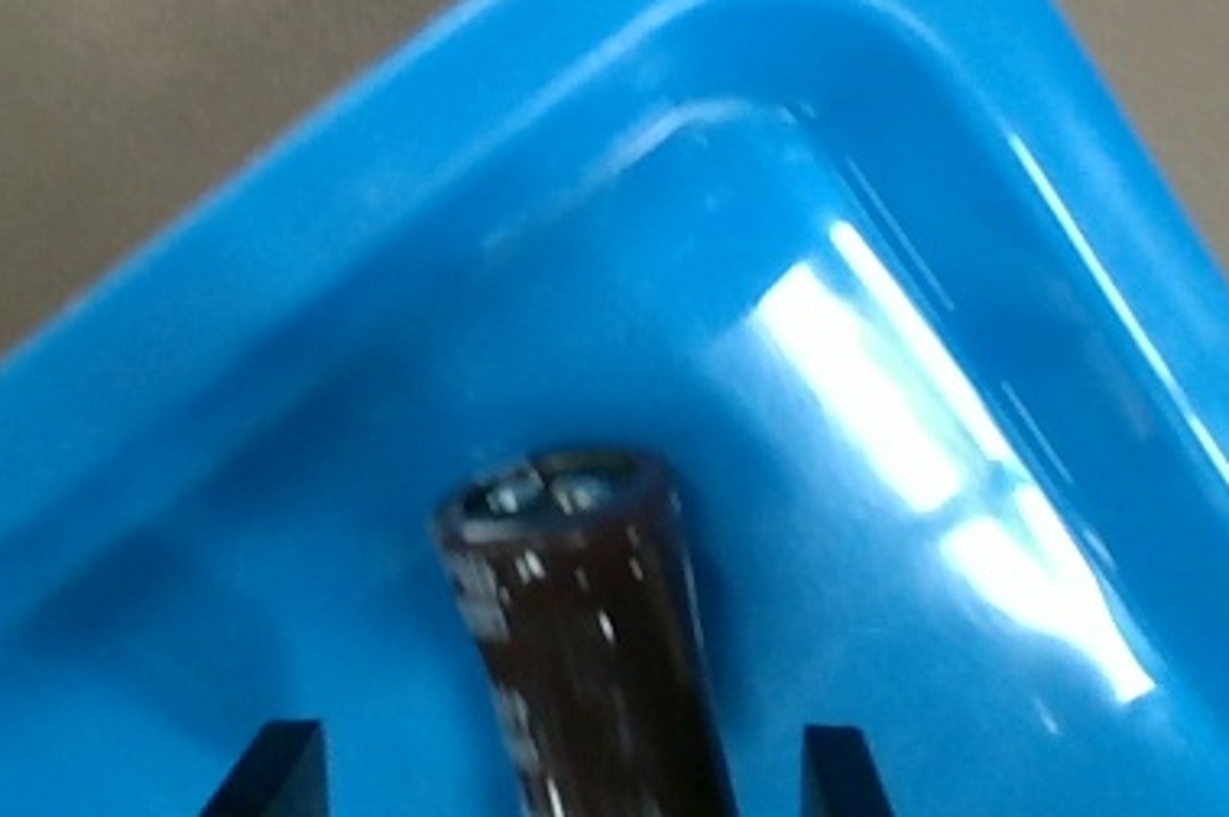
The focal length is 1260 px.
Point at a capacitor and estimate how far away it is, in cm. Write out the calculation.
Location: (598, 731)
Endpoints: (507, 744), (707, 703)
Size in pixels = sqrt((707 - 507)^2 + (744 - 703)^2) = 204 px
Physical size ≈ 2.4 cm
Depth = focal length * physical size / size in pixels = 1260 * 2.4 / 204 = 14.8 cm
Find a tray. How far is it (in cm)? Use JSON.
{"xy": [1149, 403], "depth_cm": 13.9}
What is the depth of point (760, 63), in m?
0.137
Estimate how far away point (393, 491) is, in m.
0.160
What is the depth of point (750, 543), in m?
0.167
